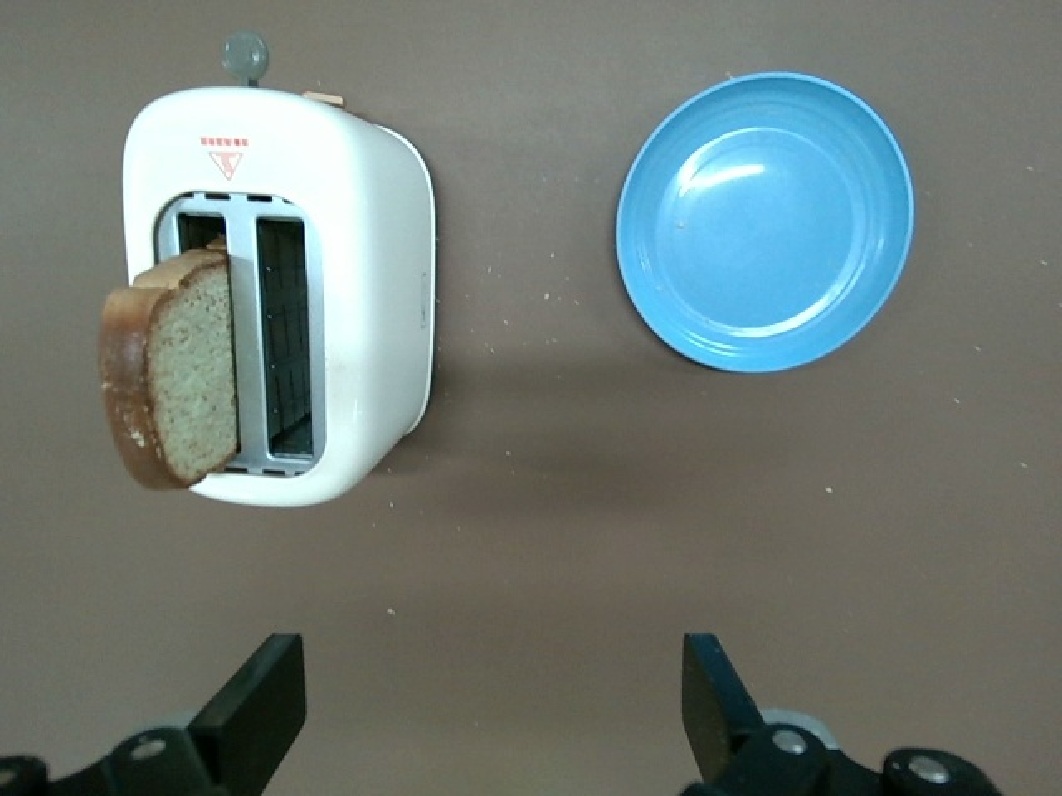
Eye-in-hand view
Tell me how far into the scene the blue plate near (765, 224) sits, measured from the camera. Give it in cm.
The depth is 45.4 cm.

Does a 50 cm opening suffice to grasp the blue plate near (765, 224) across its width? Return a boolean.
True

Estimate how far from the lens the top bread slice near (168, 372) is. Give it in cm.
It's 28.4 cm away.

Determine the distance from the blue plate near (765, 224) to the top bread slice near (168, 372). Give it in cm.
Looks like 38.5 cm.

